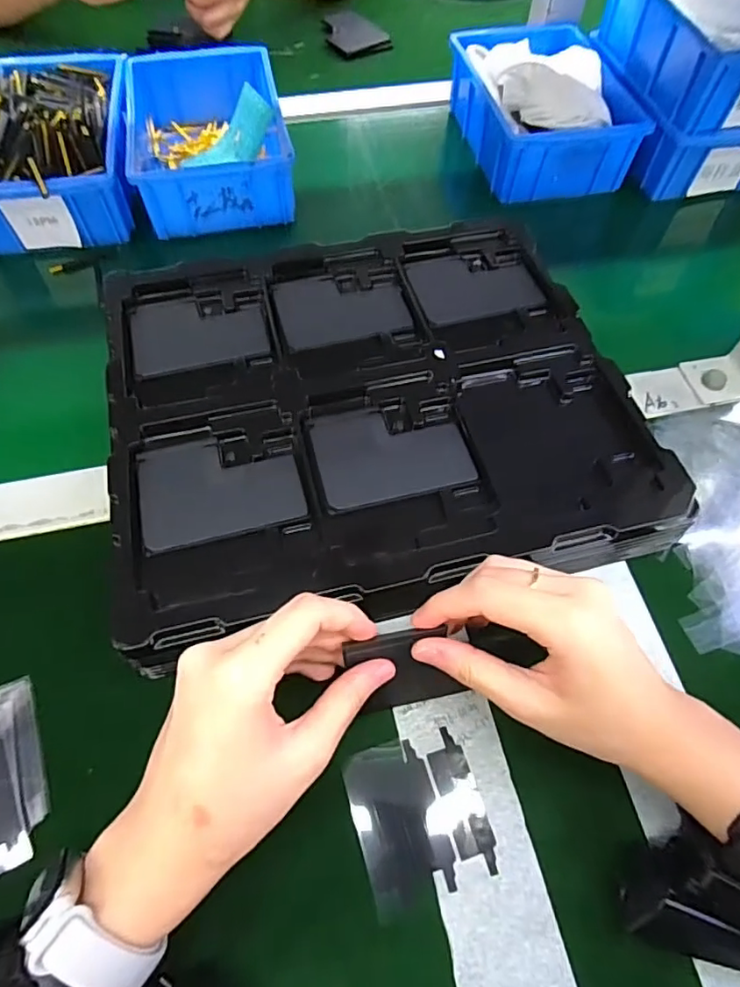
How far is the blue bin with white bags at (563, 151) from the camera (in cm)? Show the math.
Endpoints: (452, 115), (647, 115)
Physical size ≈ 19.5 cm
Size in pixels = 647 − 452 = 195 px
Focal length ≈ 560 px
Distance from the camera = focal length × physical size / size in pixels = 560 × 19.5 / 195 = 56.0 cm
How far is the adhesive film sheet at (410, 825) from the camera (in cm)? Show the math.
Endpoints: (403, 740), (450, 892)
Physical size ≈ 7.9 cm
Size in pixels = √((450 − 403)² + (892 − 740)²) = 159 px
Distance from the camera = focal length × physical size / size in pixels = 560 × 7.9 / 159 = 27.8 cm
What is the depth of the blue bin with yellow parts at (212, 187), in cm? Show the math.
Endpoints: (206, 48), (206, 235)
Physical size ≈ 17.7 cm
Size in pixels = 235 − 48 = 187 px
Distance from the camera = focal length × physical size / size in pixels = 560 × 17.7 / 187 = 53.0 cm
